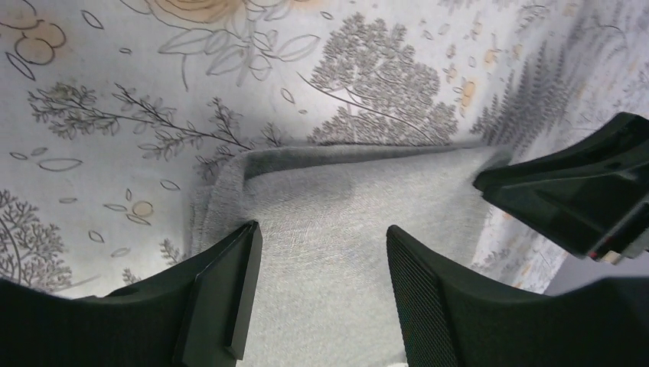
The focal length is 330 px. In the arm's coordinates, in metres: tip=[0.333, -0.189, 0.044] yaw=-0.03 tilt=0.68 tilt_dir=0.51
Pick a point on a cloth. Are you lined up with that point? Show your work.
Cloth: pixel (325, 195)
Spot straight below the gripper: (292, 202)
Error right in the picture ≈ 0.019 m
Error up in the picture ≈ -0.001 m
Picture right, in the arm's axes = (cos(yaw), sin(yaw)) = (cos(-0.03), sin(-0.03)) = (1.000, -0.030)
Picture up, in the arm's axes = (-sin(yaw), cos(yaw)) = (0.030, 1.000)
Move = error right · picture right + error up · picture up = 0.019 · (1.000, -0.030) + (-0.001) · (0.030, 1.000) = (0.019, -0.002) m
Goal = tip + move = (0.333, -0.189) + (0.019, -0.002) = (0.352, -0.191) m
Distance to move = √(0.019² + (-0.002)²) = 0.019 m
Lined up (within 0.02 m)? 0.019 < 0.02, so yes
